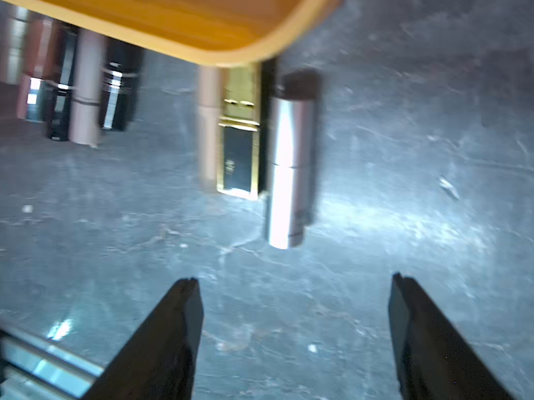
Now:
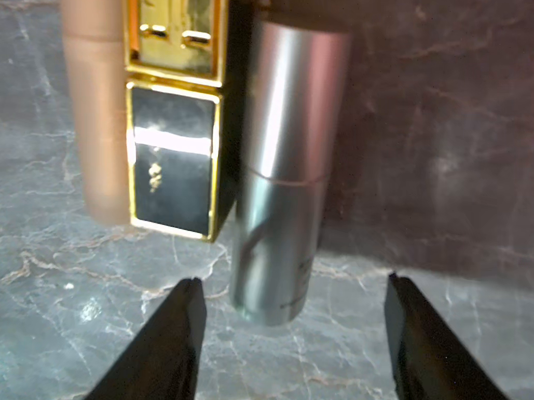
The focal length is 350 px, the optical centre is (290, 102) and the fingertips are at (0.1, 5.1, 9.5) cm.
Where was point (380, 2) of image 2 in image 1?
[330, 86]
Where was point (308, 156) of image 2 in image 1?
[296, 154]
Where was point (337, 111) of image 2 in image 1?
[310, 135]
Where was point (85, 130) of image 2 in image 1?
[202, 147]
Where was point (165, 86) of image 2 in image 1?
[236, 125]
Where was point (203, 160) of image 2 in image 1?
[250, 158]
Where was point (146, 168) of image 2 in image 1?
[226, 163]
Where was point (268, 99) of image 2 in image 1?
[276, 130]
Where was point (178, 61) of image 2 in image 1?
[241, 114]
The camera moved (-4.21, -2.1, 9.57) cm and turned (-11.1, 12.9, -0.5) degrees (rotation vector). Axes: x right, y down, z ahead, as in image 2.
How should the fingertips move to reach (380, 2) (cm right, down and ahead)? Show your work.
Same point in image 1: (330, 86)
Lens distortion: small
Without the rotation = (330, 86) rotated by (11.1, -12.9, 0.5) degrees = (251, 16)
Disparity in x = 251 − 380 = -129 px
Pixels from centre = 251 − 290 = -39 px
Depth = (focal length × move right − pixels from centre × move ahead) ÷ disparity = (350 × (-4.21) − (-39) × 9.57) ÷ (-129) = (-1473.5 − (-373.23)) ÷ (-129) = -1100.27 ÷ (-129) = 8.5 cm
Right of the camera = (x − centre x) × depth ÷ focal length = (380 − 290) × 8.5 ÷ 350 = 2.2 cm
Down from the camera = (y − centre y) × depth ÷ focal length = (2 − 102) × 8.5 ÷ 350 = -2.4 cm
Offset = (right, down, depth) − fingertips = (2.2, -2.4, 8.5) − (0.1, 5.1, 9.5) = (2.1, -7.5, -1.0) cm
Between the fingers? no
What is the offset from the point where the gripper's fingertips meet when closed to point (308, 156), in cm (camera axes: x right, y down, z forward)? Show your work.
Same point in image 1: (296, 154)
Lens distortion: small
Without the rotation = (296, 154) rotated by (11.1, -12.9, 0.5) degrees = (216, 86)
Disparity in x = 216 − 308 = -92 px
Pixels from centre = 216 − 290 = -74 px
Depth = (focal length × move right − pixels from centre × move ahead) ÷ disparity = (350 × (-4.21) − (-74) × 9.57) ÷ (-92) = (-1473.5 − (-708.18)) ÷ (-92) = -765.32 ÷ (-92) = 8.3 cm
Right of the camera = (x − centre x) × depth ÷ focal length = (308 − 290) × 8.3 ÷ 350 = 0.4 cm
Down from the camera = (y − centre y) × depth ÷ focal length = (156 − 102) × 8.3 ÷ 350 = 1.3 cm
Offset = (right, down, depth) − fingertips = (0.4, 1.3, 8.3) − (0.1, 5.1, 9.5) = (0.3, -3.8, -1.2) cm
Between the fingers? no
